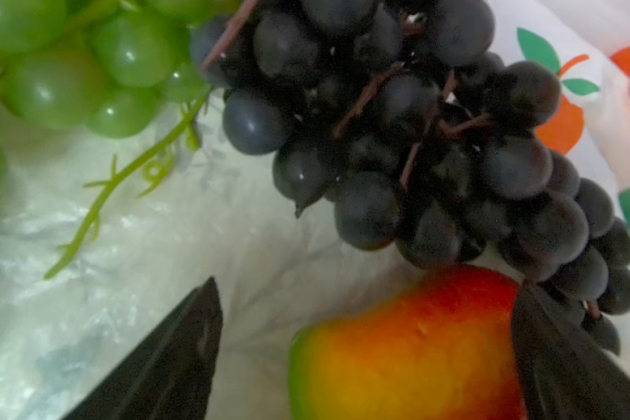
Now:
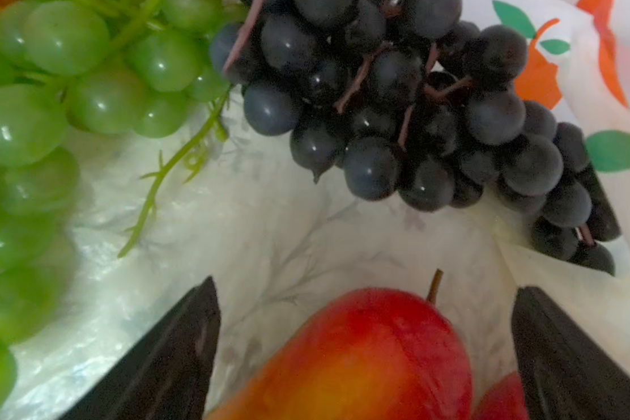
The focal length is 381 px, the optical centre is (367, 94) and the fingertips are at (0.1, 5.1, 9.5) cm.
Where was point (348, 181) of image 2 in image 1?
[338, 221]
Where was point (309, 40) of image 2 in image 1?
[311, 48]
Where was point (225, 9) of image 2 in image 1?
out of view
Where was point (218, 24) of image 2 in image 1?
[206, 15]
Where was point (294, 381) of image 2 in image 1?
out of view
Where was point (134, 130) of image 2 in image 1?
[86, 125]
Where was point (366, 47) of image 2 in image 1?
[375, 65]
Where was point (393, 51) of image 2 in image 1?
[407, 75]
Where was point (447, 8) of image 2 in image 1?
[477, 35]
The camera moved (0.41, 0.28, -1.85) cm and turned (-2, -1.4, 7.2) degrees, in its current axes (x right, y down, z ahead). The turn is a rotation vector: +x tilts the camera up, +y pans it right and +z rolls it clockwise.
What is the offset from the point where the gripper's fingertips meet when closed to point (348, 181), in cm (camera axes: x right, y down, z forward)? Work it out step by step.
In image 1: (338, 221)
Lens distortion: small
Without the rotation = (338, 221) rotated by (2, 1.4, -7.2) degrees = (363, 208)
Shift in y = 208 − 181 = 27 px
Pixels from centre = 208 − 94 = 114 px
Depth = (focal length × move down − pixels from centre × move ahead) / shift = (381 × 0.28 − 114 × (-1.85)) / 27 = (106.68 − (-210.9)) / 27 = 317.58 / 27 = 11.8 cm
Right of the camera ≈ -0.6 cm
Down from the camera ≈ 2.5 cm
Offset = (right, down, depth) − fingertips = (-0.6, 2.5, 11.8) − (0.1, 5.1, 9.5) = (-0.7, -2.6, 2.3) cm
Between the fingers? no
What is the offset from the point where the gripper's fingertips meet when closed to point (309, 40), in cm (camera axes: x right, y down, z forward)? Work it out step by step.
In image 1: (311, 48)
Lens distortion: small
Without the rotation = (311, 48) rotated by (2, 1.4, -7.2) degrees = (314, 41)
Shift in x = 314 − 309 = 5 px, too small to triangulate
Estimated depth ≈ 10.9 cm
Right of the camera ≈ -1.7 cm
Down from the camera ≈ -1.4 cm
Offset = (right, down, depth) − fingertips = (-1.7, -1.4, 10.9) − (0.1, 5.1, 9.5) = (-1.8, -6.5, 1.4) cm
Between the fingers? no
